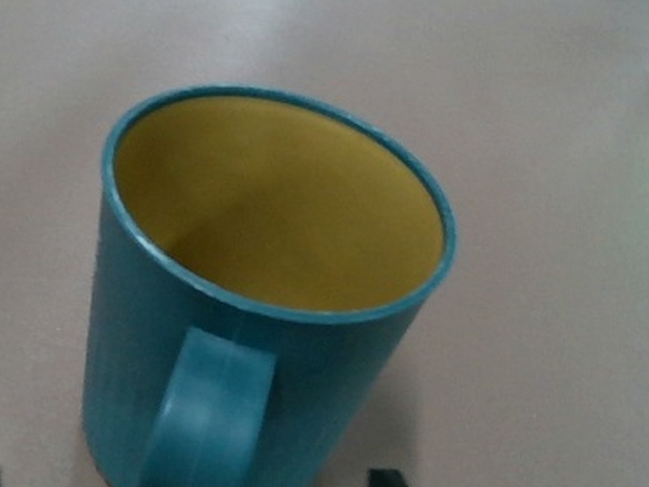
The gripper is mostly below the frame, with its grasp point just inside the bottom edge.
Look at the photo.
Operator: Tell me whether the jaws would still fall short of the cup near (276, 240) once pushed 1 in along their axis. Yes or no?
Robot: yes
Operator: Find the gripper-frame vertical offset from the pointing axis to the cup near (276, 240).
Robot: 2.2 in up
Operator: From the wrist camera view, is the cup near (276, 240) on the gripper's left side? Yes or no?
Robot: no
